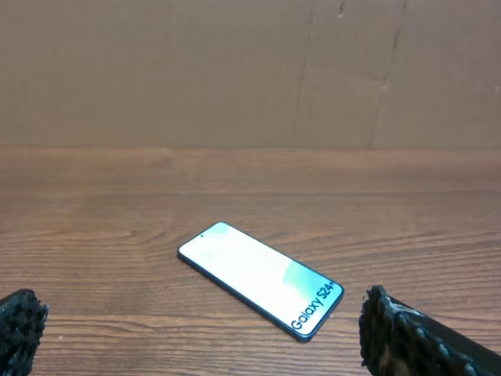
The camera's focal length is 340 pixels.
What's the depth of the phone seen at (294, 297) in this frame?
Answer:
31.1 cm
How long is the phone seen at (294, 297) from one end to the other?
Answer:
15.8 cm
